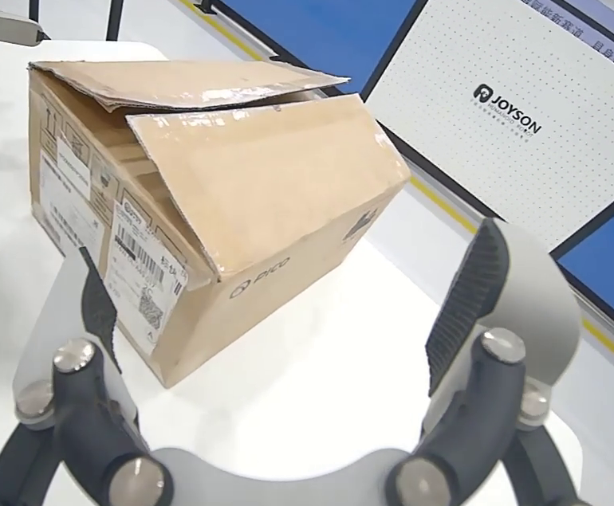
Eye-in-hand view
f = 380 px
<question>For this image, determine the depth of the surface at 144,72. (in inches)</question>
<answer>I'd say 11.9 in.</answer>
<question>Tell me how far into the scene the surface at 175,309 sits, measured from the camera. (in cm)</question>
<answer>The camera is 27.2 cm from the surface at 175,309.</answer>
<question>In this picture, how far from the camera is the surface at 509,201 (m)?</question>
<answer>Its depth is about 2.272 m.</answer>
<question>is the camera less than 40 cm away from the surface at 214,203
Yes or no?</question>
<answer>Yes</answer>
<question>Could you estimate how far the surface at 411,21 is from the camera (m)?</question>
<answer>Looks like 2.119 m.</answer>
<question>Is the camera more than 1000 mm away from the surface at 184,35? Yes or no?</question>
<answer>Yes</answer>
